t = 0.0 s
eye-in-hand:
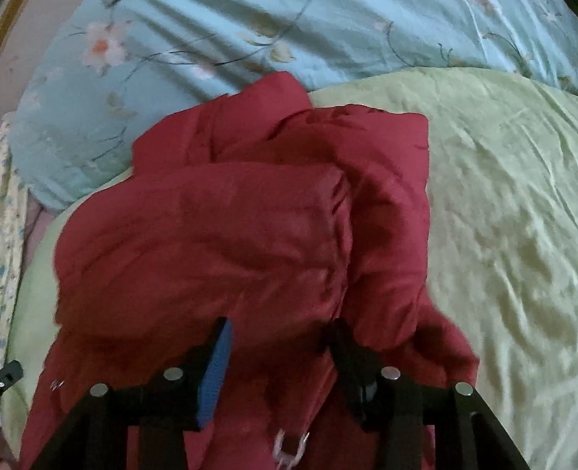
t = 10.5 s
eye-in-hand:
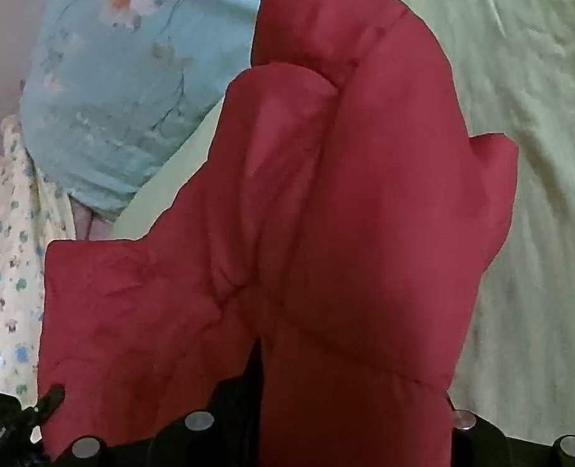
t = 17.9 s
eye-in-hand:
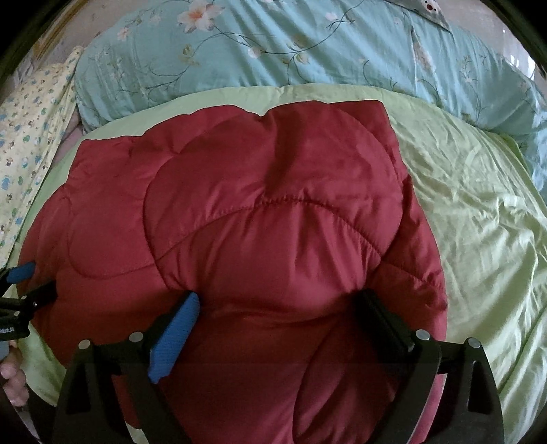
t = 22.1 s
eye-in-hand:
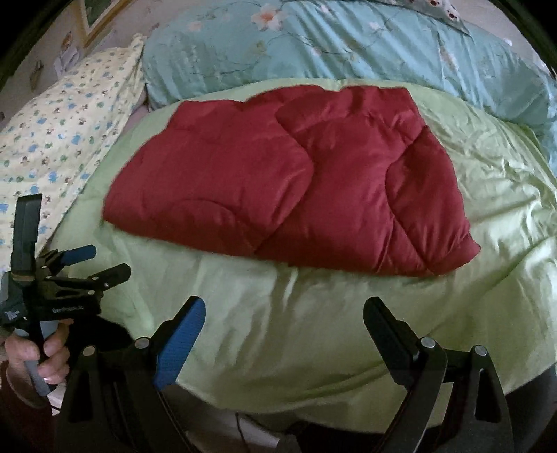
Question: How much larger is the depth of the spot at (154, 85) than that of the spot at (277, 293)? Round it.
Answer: 0.35 meters

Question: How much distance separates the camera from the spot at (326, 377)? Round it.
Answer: 0.15 meters

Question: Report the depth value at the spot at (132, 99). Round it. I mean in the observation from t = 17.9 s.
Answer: 0.41 meters

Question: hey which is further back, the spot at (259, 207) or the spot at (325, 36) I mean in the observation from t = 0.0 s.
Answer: the spot at (325, 36)

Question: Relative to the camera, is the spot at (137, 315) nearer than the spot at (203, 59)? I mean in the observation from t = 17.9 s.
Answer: yes

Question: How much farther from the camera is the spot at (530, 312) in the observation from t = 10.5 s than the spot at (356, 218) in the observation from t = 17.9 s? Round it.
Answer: 0.04 meters

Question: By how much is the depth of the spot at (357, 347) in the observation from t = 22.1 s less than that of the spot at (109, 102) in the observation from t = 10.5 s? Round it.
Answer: 0.42 meters

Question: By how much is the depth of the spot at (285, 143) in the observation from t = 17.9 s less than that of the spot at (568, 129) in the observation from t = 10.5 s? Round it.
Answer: 0.04 meters

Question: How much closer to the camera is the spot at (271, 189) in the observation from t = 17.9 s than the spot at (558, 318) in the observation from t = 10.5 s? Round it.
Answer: 0.02 meters

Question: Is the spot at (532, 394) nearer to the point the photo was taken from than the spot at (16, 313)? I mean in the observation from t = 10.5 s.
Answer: yes

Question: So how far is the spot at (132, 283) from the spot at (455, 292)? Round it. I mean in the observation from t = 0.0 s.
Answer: 0.20 meters

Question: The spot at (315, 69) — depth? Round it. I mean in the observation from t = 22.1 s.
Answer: 0.47 meters

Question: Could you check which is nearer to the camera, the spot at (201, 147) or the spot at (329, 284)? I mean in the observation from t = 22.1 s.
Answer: the spot at (329, 284)

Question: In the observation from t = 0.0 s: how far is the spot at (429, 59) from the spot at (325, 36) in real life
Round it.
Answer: 0.13 meters

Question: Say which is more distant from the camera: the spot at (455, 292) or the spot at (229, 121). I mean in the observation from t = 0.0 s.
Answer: the spot at (229, 121)

